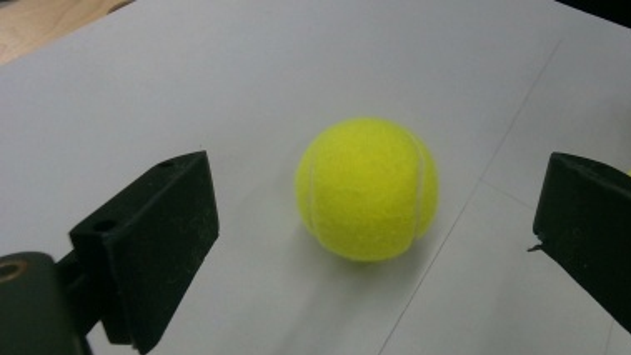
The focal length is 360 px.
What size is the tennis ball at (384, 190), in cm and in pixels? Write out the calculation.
True size ≈ 6.2 cm
Edge pixels: (295, 190), (437, 190)
Size in the image = 437 - 295 = 142 px
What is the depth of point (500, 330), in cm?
17.3
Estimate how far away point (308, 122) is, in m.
0.235
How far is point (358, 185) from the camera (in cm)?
13.9
